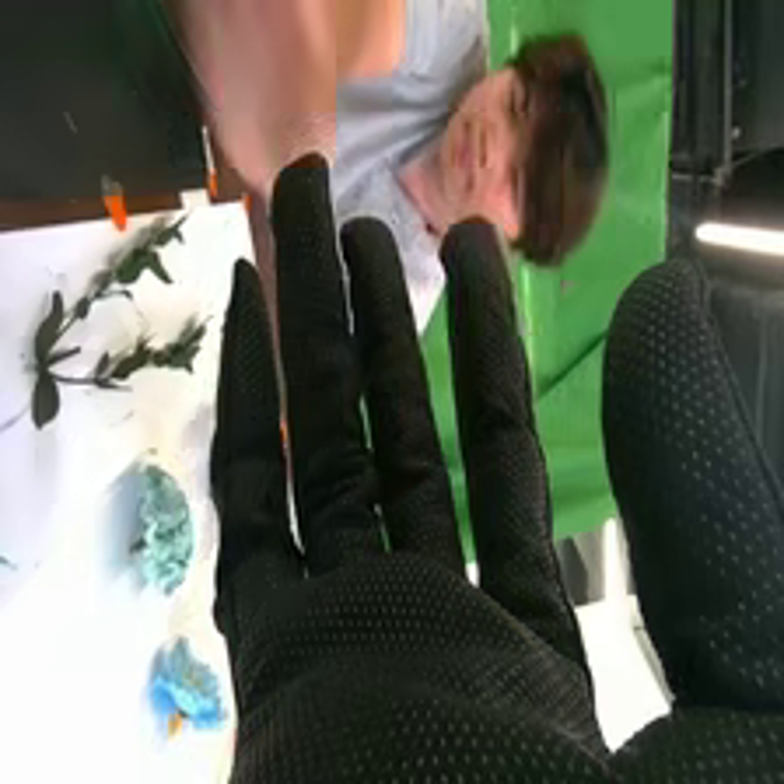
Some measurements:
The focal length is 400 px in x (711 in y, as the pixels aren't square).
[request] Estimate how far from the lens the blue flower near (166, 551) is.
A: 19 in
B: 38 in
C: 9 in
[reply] C
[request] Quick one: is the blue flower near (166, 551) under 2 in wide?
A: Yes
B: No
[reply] A
